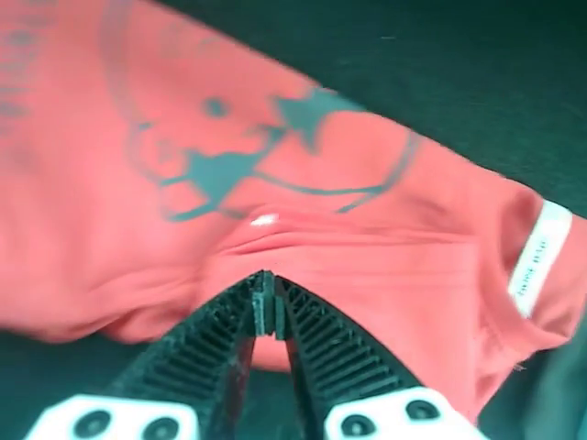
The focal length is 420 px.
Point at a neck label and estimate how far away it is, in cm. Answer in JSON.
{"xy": [540, 258], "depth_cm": 18.0}
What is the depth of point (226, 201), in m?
0.186
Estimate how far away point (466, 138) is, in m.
0.196
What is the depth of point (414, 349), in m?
0.170
